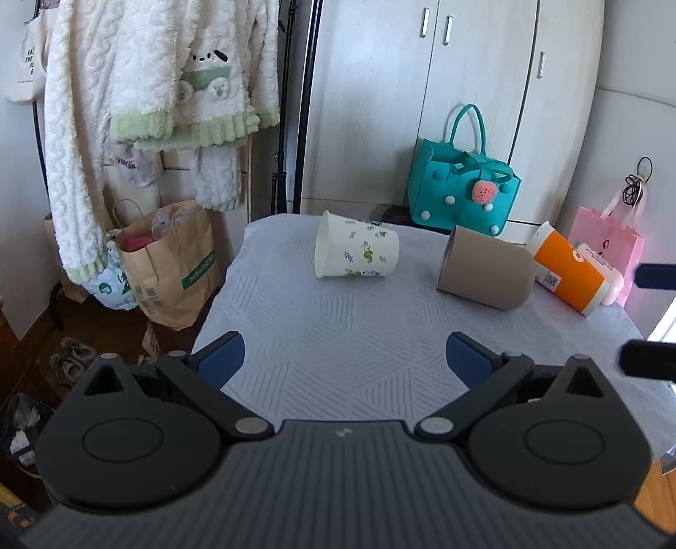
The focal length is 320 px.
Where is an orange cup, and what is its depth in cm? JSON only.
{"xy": [562, 269], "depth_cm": 34.3}
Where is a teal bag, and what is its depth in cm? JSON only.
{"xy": [454, 187], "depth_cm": 75.4}
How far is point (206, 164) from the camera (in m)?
0.826
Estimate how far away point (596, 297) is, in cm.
31.0
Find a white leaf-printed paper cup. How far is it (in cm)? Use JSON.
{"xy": [348, 248], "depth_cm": 30.8}
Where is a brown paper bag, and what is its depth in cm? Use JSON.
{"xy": [172, 275], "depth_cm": 80.9}
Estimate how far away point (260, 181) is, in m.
1.148
